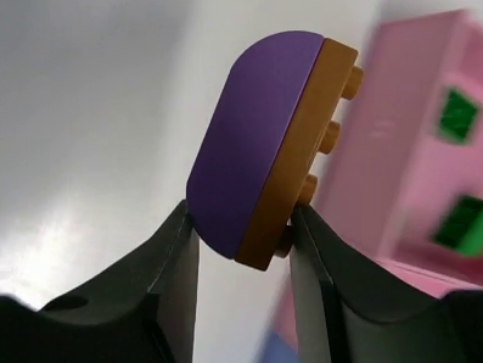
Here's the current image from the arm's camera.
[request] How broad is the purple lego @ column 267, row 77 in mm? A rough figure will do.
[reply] 18 mm
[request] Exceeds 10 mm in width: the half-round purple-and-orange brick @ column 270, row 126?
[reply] yes
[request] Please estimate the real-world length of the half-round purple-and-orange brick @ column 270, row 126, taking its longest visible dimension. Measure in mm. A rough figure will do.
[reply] 62 mm
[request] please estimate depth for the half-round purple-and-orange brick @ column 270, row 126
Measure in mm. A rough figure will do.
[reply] 123 mm
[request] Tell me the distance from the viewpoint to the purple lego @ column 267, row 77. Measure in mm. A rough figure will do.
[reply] 123 mm
